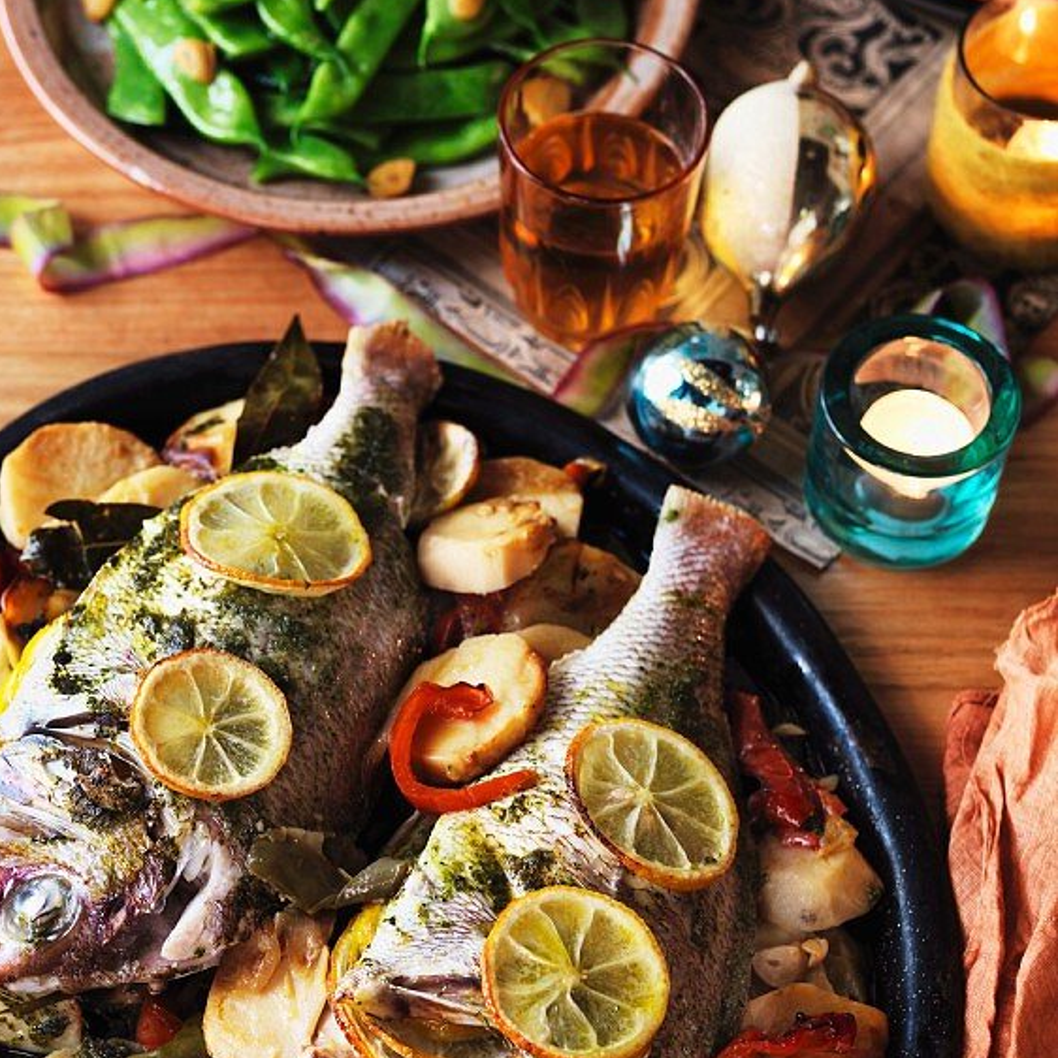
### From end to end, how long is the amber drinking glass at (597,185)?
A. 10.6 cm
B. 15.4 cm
A

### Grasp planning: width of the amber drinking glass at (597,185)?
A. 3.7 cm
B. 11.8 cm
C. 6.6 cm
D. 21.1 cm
C

